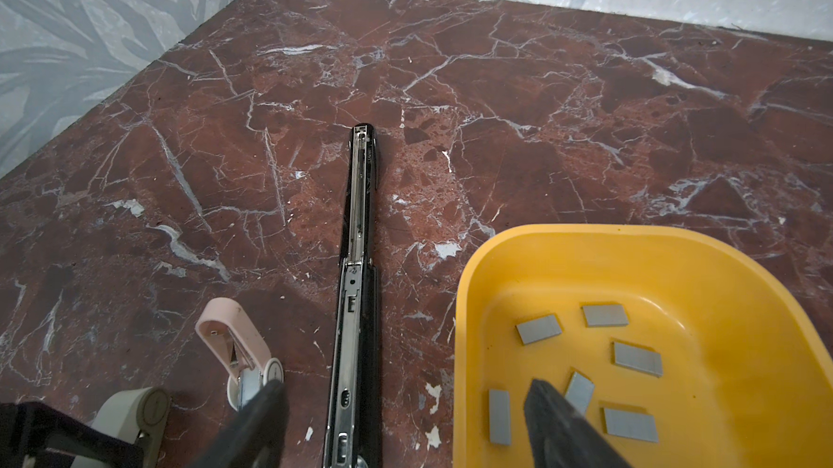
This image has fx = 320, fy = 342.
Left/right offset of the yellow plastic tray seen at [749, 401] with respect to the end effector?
7.4 in right to line up with the yellow plastic tray seen at [749, 401].
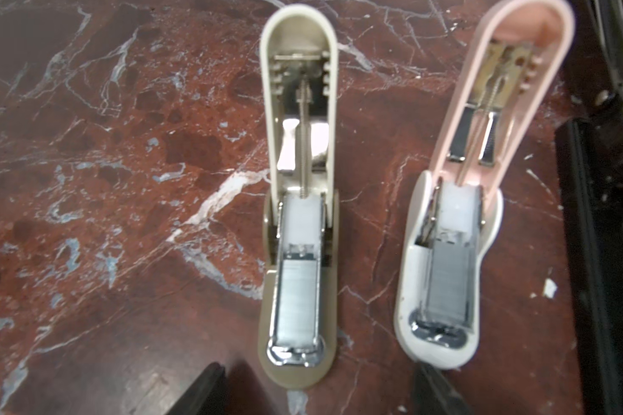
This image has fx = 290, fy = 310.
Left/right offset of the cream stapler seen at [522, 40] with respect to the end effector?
2.4 in right to line up with the cream stapler seen at [522, 40].
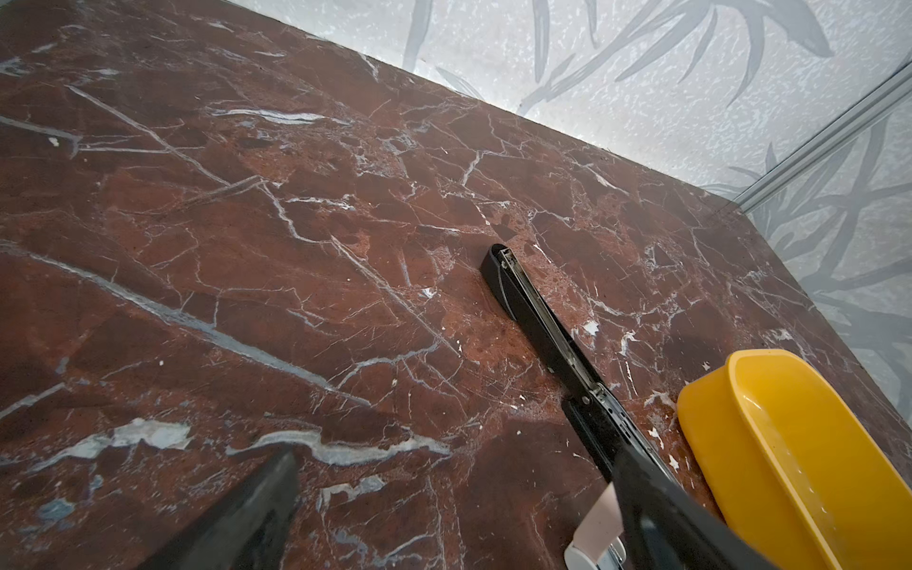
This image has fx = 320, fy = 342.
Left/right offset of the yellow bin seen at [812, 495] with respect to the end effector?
14.1 in right to line up with the yellow bin seen at [812, 495].
